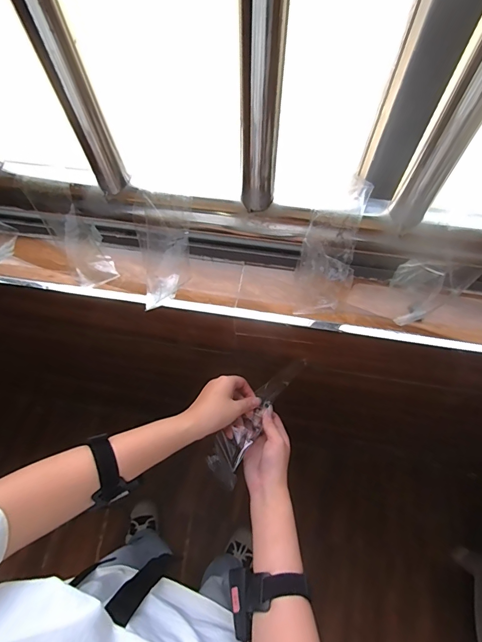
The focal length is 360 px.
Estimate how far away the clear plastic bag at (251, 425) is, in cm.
53.0
